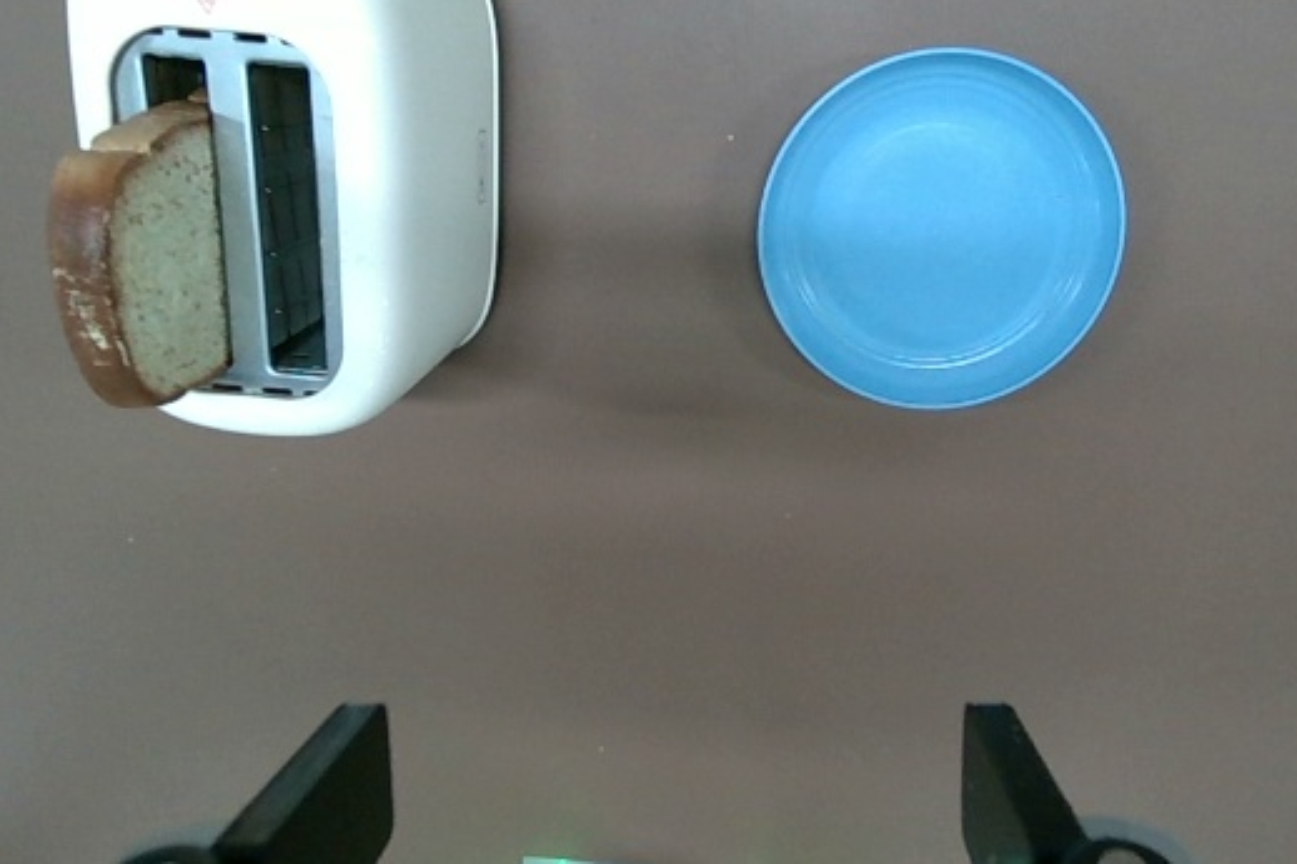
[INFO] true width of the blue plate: 19.9 cm
